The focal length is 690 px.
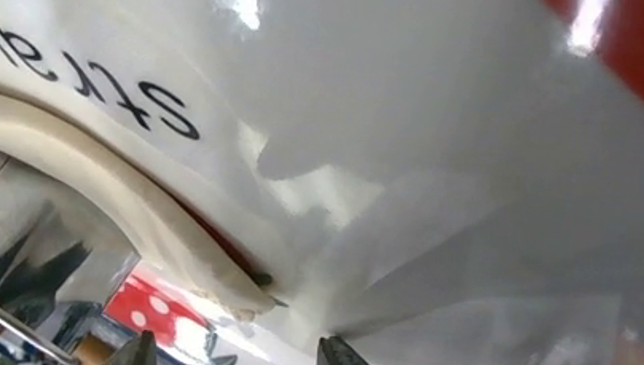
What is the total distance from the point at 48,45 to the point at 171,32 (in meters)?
0.033

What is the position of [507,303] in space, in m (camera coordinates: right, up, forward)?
(0.023, -0.015, 0.087)

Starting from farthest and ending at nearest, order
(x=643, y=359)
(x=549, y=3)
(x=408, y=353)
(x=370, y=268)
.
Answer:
(x=408, y=353) → (x=370, y=268) → (x=643, y=359) → (x=549, y=3)

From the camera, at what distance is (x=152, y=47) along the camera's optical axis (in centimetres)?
8.2

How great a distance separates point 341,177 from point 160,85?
2.7cm

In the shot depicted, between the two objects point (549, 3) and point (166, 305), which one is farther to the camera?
point (166, 305)

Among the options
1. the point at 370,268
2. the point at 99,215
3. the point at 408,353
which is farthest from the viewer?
the point at 99,215

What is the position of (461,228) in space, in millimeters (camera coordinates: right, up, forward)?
(15, -5, 77)

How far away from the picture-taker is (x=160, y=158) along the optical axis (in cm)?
11.4

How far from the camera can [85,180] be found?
136 mm

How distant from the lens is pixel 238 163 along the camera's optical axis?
97mm

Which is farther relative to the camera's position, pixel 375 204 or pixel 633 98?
pixel 375 204

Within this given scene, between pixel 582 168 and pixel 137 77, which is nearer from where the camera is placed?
pixel 582 168

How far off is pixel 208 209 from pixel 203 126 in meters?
0.033

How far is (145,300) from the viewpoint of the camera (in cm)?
24.0

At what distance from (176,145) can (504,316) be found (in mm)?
53

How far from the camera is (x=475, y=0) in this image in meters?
0.049

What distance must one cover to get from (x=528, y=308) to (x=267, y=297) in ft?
0.226

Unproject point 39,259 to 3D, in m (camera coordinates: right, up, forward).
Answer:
(-0.065, -0.018, 0.153)

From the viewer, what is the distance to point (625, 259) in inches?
2.52

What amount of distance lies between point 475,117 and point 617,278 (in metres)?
0.023

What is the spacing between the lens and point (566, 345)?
0.087m

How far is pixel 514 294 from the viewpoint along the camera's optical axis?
83 millimetres
